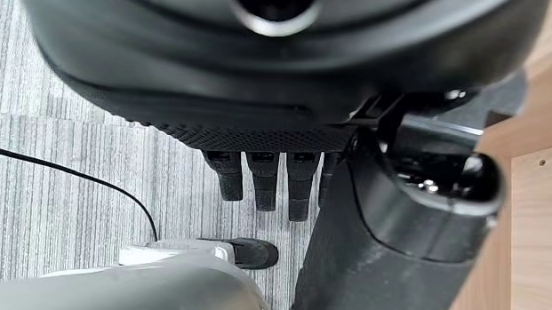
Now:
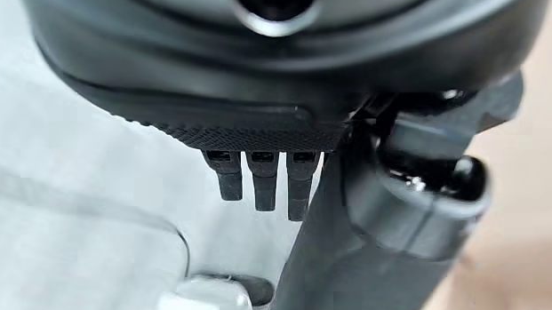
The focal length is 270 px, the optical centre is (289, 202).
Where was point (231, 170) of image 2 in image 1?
on the gripper
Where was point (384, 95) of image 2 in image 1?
on the gripper
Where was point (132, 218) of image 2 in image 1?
[94, 207]
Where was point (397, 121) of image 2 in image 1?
on the gripper
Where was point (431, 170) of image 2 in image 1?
on the gripper
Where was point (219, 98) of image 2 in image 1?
on the gripper
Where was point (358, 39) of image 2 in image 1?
on the gripper
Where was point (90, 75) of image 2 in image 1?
on the gripper
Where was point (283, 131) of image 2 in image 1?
on the gripper
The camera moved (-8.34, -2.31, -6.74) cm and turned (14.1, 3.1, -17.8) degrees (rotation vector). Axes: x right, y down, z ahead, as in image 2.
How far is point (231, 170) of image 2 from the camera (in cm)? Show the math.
In image 1: it moves with the camera, so can't triangulate
Depth by eye ~ 14.9 cm
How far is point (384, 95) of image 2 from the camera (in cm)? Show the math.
In image 1: it moves with the camera, so can't triangulate
Depth by eye ~ 5.6 cm
